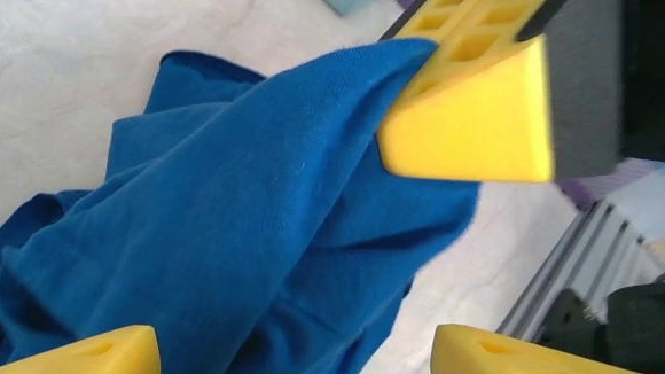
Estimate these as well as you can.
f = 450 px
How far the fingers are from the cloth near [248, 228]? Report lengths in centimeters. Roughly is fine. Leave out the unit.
3
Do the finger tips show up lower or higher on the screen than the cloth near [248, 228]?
lower
